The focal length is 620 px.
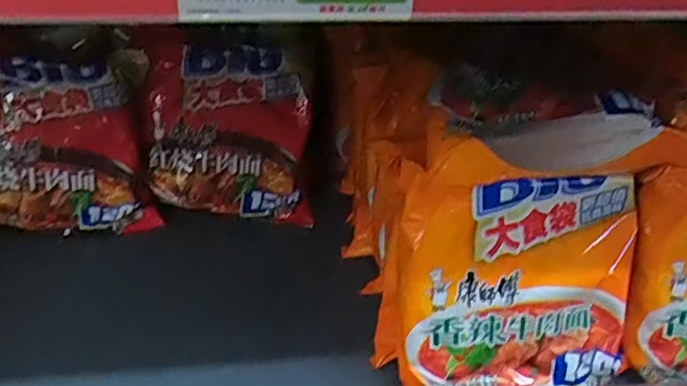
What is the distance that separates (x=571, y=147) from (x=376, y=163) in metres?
0.147

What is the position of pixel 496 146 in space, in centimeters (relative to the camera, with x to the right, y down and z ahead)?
(8.4, -2.6, 34.6)

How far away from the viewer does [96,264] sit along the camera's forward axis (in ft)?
1.871

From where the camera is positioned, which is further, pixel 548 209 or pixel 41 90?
pixel 41 90

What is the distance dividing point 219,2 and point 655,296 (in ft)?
1.059

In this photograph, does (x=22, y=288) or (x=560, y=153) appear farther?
(x=22, y=288)

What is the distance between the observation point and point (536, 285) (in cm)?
36.8

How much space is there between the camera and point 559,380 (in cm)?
39.2

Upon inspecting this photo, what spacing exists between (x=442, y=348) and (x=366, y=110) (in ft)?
0.662

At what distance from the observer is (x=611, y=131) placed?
0.353m

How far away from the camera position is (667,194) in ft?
1.253

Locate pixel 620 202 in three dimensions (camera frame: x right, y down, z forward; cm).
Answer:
(16.7, 0.6, 38.1)

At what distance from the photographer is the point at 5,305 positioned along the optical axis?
0.571m

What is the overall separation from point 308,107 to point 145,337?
10.85 inches

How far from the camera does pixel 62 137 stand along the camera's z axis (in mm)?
473

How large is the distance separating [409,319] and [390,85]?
0.172 metres

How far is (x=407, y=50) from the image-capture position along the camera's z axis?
427mm

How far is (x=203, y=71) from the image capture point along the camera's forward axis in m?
0.492

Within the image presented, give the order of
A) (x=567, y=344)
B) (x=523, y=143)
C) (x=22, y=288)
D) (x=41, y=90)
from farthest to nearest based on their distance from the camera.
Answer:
1. (x=22, y=288)
2. (x=41, y=90)
3. (x=567, y=344)
4. (x=523, y=143)

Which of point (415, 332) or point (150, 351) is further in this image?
point (150, 351)

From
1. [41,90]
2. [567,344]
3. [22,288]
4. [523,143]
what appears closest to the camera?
[523,143]

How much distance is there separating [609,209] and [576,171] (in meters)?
0.037

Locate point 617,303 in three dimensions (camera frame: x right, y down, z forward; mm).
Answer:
(166, 67, 383)
